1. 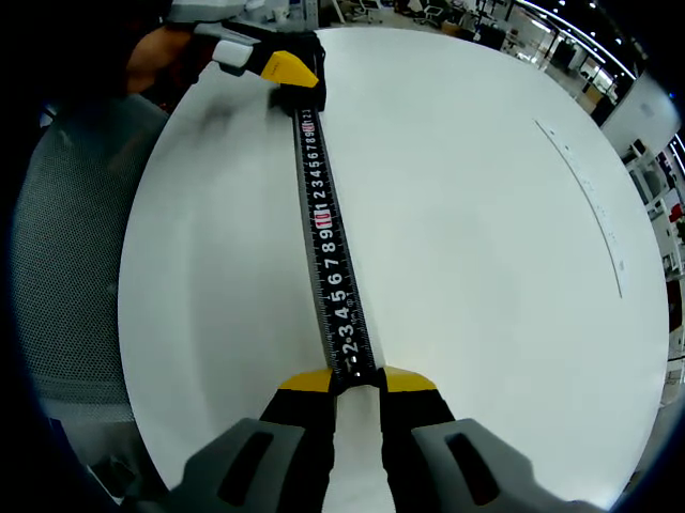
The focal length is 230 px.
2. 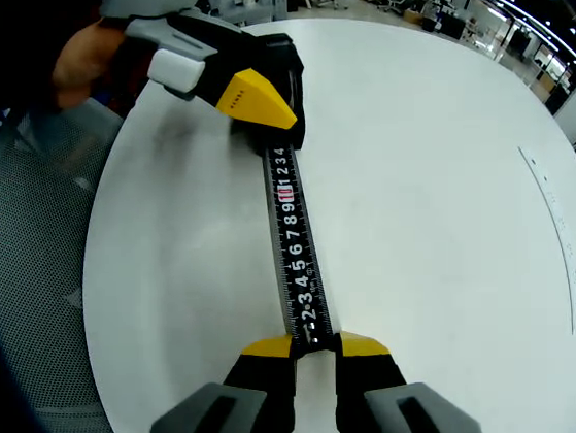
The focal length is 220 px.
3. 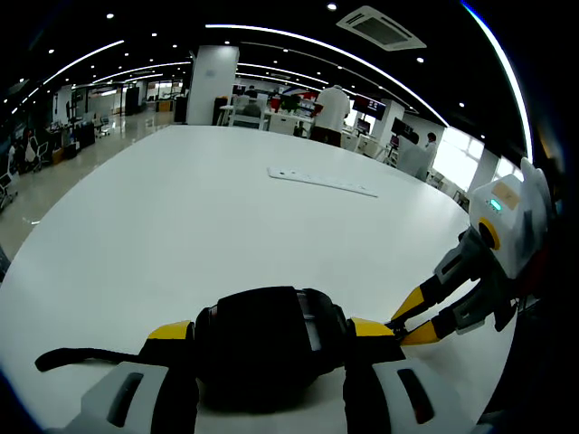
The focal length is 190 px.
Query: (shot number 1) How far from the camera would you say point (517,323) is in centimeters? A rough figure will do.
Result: 13 cm
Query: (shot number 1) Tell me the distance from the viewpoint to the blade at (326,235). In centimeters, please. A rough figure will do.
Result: 13 cm
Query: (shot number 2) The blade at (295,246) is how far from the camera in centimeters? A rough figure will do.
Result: 12 cm
